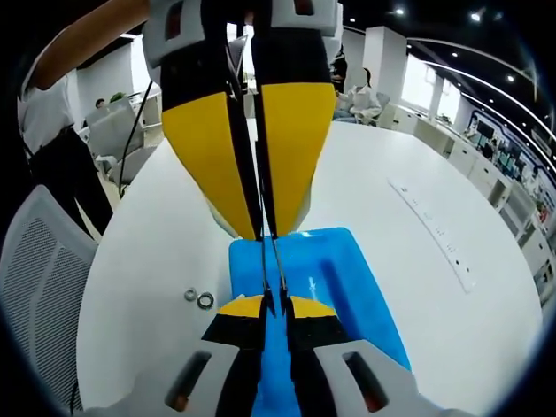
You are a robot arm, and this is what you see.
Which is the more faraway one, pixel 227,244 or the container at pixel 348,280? I'd go with pixel 227,244.
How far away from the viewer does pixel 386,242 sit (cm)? About 24.0 centimeters from the camera.
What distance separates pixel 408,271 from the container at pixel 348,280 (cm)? Roughly 11.0 centimeters in a straight line.
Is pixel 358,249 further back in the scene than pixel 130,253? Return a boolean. False
